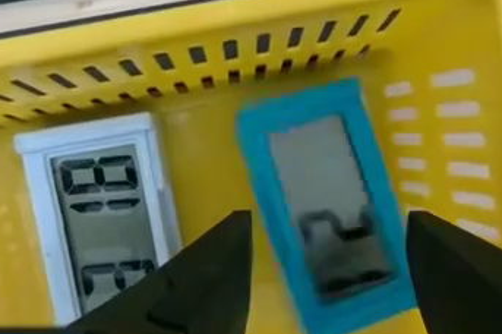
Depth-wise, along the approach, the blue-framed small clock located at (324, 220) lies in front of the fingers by 0.010 meters.
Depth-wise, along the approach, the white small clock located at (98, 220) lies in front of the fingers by 0.015 meters.
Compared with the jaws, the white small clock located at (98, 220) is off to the left.
